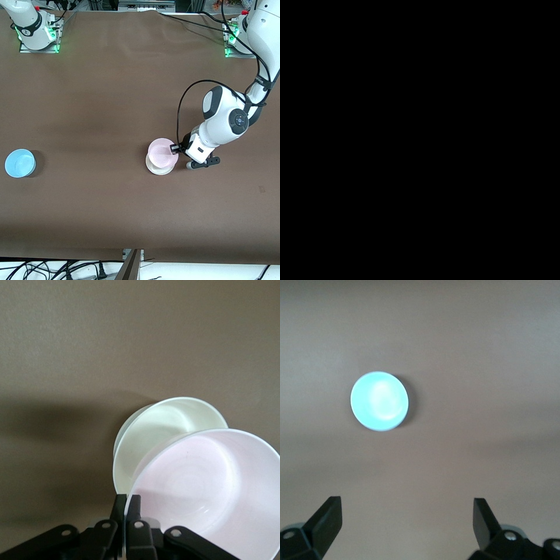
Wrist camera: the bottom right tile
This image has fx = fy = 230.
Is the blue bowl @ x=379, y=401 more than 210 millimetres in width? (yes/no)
no
